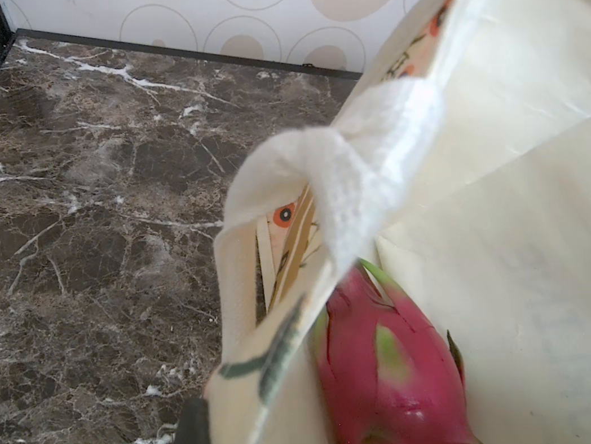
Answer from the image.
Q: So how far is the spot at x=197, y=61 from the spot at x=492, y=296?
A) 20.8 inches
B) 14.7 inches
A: B
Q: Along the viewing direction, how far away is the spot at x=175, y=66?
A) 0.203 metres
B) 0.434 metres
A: B
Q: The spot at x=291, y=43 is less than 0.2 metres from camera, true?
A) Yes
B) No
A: B
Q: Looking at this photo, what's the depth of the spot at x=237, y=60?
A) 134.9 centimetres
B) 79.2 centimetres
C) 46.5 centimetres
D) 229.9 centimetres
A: C
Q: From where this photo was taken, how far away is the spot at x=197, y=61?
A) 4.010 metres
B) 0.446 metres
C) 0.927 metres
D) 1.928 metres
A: B
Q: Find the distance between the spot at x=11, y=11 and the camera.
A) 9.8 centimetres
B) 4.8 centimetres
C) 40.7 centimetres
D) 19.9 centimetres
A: C
